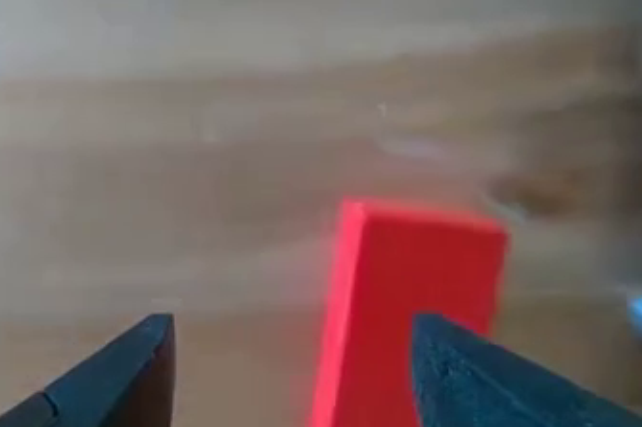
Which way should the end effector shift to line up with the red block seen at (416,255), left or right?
Right
